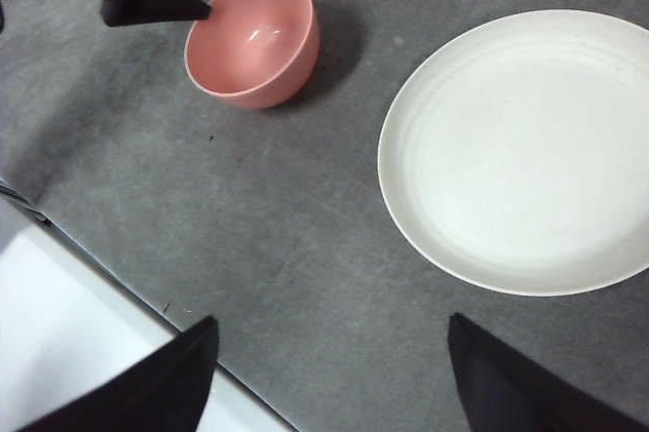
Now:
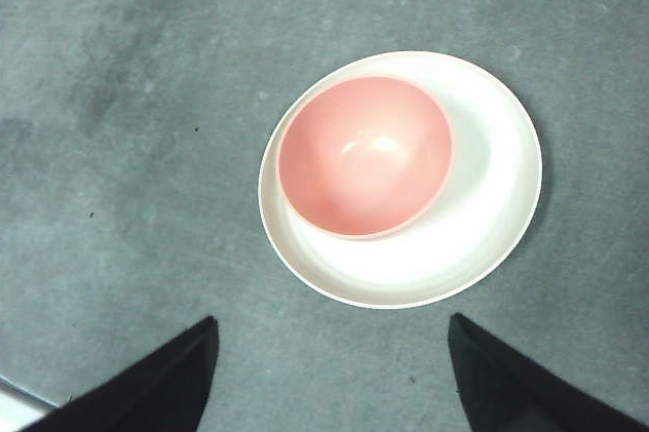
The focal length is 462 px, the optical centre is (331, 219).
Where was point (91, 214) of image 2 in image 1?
[211, 138]
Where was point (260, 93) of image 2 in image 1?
[396, 38]
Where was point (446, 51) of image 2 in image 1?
[621, 18]
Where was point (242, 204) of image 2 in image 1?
[357, 153]
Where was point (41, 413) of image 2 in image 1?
[141, 312]
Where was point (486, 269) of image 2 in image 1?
[623, 273]
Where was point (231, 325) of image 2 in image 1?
[326, 272]
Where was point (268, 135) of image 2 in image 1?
[398, 86]
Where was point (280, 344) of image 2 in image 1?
[373, 301]
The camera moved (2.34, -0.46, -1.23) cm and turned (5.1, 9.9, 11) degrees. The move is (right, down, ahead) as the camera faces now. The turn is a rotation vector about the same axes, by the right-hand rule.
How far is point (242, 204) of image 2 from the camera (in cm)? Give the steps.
Same point in image 1: (357, 153)
Lens distortion: small
Without the rotation = (357, 153) rotated by (-5.1, -9.9, -11) degrees = (268, 198)
Parallax in x = 268 - 242 = 26 px
Pixels from centre = 268 - 331 = -63 px
Depth = (focal length · move right - pixels from centre · move ahead) / parallax = (462 · 2.34 - (-63) · (-1.23)) / 26 = (1081.08 - 77.49) / 26 = 1003.59 / 26 = 38.6 cm
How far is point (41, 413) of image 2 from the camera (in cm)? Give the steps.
Same point in image 1: (141, 312)
Lens distortion: small
Without the rotation = (141, 312) rotated by (-5.1, -9.9, -11) degrees = (62, 414)
Parallax in x = 62 - 41 = 21 px
Pixels from centre = 62 - 331 = -269 px
Depth = (focal length · move right - pixels from centre · move ahead) / parallax = (462 · 2.34 - (-269) · (-1.23)) / 21 = (1081.08 - 330.87) / 21 = 750.21 / 21 = 35.7 cm
